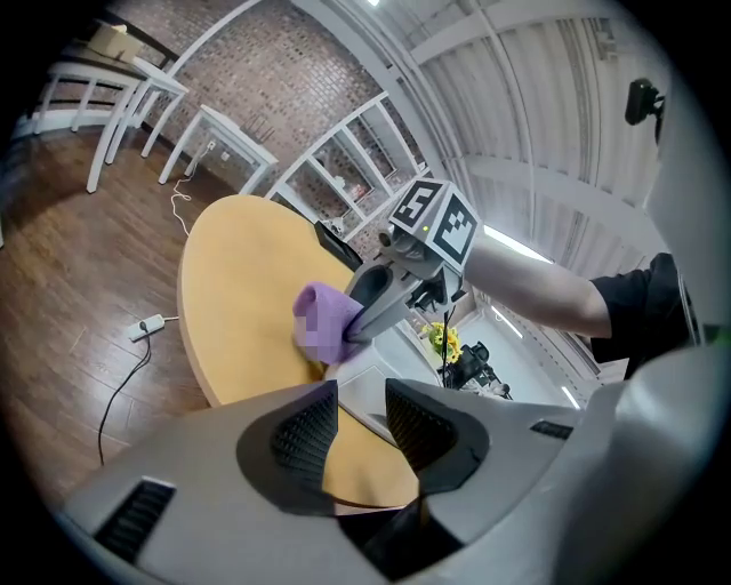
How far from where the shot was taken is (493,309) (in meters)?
4.24

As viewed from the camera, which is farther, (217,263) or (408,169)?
(408,169)

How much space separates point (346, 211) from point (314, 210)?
1.582ft

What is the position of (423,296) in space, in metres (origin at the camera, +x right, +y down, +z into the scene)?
(0.067, 0.008, 0.194)

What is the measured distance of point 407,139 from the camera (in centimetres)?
198.6

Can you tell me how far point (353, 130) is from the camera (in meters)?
1.75

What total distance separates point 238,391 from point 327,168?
8.278 ft

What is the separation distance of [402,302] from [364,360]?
7.5cm

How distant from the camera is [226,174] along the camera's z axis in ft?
5.14

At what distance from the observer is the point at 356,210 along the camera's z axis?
183.6 cm

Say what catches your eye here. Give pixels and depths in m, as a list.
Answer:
- cloth [322,322]: 0.169 m

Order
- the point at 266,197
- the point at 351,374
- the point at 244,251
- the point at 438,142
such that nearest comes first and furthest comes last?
the point at 351,374 < the point at 244,251 < the point at 266,197 < the point at 438,142

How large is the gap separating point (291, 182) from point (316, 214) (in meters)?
0.56

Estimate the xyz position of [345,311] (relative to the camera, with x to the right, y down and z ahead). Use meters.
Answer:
(-0.021, 0.023, 0.183)

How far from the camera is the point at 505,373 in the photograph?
3505 millimetres

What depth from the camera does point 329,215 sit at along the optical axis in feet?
7.74

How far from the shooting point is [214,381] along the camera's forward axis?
0.11m

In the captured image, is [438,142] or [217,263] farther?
[438,142]
